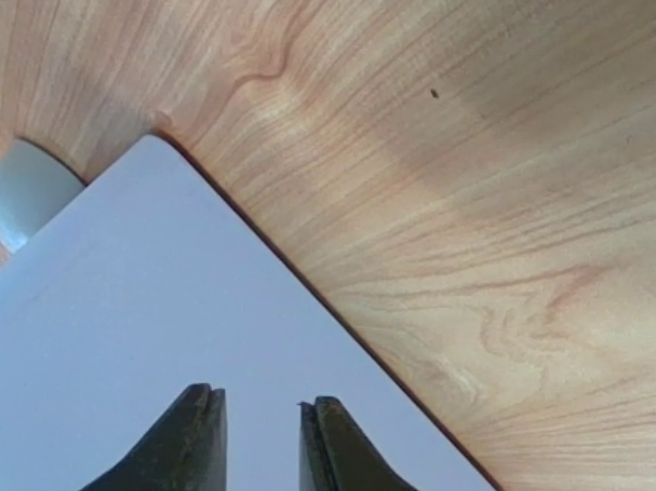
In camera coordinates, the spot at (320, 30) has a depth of 163 mm.
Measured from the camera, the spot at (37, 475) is 211 mm away.
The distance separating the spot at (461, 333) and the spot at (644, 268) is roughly 64 mm.
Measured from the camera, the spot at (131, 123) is 250 mm away.
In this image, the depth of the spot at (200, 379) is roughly 232 mm.
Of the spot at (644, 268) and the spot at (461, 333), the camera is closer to the spot at (644, 268).
